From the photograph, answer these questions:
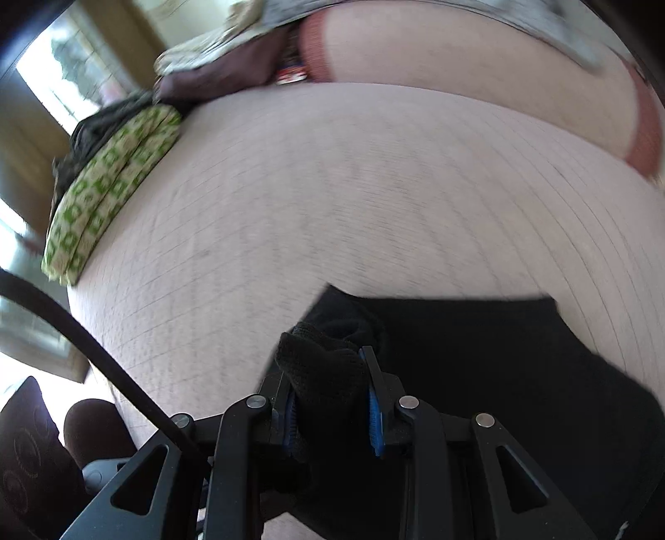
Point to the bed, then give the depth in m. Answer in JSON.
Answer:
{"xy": [332, 186], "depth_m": 0.268}

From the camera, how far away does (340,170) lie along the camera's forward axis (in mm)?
277

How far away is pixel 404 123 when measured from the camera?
0.961 ft

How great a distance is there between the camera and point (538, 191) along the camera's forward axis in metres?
0.20

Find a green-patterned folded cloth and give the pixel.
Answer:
(104, 199)

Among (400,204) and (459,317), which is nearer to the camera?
(459,317)

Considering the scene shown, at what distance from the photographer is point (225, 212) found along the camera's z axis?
11.73 inches

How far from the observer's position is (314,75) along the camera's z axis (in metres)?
0.44

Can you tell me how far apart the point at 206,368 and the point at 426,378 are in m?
0.19

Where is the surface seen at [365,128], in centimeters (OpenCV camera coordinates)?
(5.1, -22.0, 30.5)

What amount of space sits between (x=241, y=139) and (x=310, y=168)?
19.3 cm

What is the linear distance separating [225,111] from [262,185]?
14.34 inches

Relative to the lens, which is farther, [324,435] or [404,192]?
[404,192]

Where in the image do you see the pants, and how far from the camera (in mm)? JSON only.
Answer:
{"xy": [478, 353], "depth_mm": 153}

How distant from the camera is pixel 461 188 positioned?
0.23 metres

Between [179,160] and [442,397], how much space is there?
58.2cm

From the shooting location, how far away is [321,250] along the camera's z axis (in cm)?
23.6

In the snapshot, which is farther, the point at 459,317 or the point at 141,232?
the point at 141,232

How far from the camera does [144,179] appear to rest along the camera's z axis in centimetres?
45.3

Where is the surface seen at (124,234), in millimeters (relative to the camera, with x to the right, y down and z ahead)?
(-396, -101, 372)
